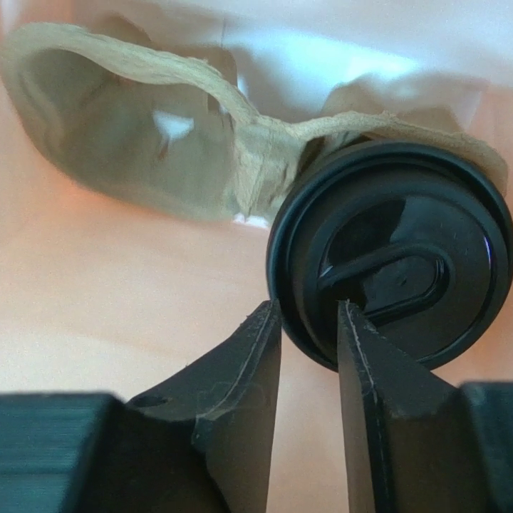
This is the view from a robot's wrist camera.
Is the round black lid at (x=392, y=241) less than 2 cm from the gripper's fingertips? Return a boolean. False
